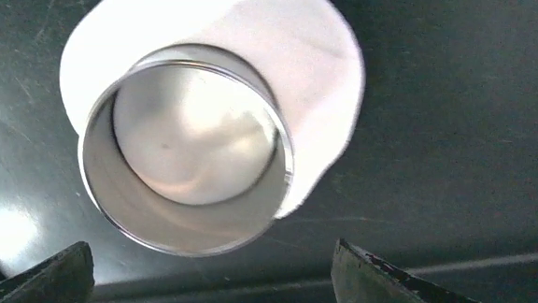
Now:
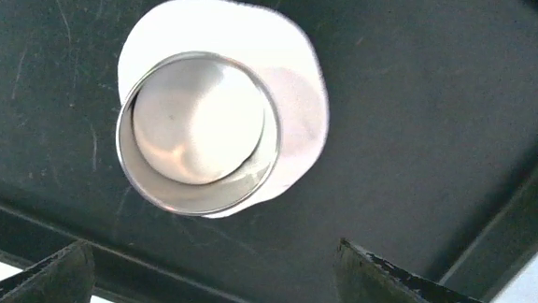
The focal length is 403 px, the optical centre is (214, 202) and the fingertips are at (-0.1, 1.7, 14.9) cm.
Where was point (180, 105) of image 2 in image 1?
[165, 129]
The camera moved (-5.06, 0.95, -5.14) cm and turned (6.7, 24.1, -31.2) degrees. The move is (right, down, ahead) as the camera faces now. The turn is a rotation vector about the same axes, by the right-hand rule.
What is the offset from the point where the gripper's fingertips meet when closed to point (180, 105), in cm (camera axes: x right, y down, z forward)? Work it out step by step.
Match in image 1: (165, 129)
Lens distortion: small
Without the rotation = (165, 129) rotated by (-6.7, -24.1, 31.2) degrees = (25, 104)
Disparity in x = 25 - 180 = -155 px
Pixels from centre = 25 - 214 = -189 px
Depth = (focal length * move right - pixels from centre * move ahead) / disparity = (403 * (-5.06) - (-189) * (-5.14)) / (-155) = (-2039.18 - 971.46) / (-155) = -3010.64 / (-155) = 19.4 cm
Right of the camera = (x - centre x) * depth / focal length = (180 - 214) * 19.4 / 403 = -1.6 cm
Down from the camera = (y - centre y) * depth / focal length = (105 - 202) * 19.4 / 403 = -4.7 cm
Offset = (right, down, depth) - fingertips = (-1.6, -4.7, 19.4) - (-0.1, 1.7, 14.9) = (-1.5, -6.4, 4.5) cm
Is that point where the fingertips would close? no
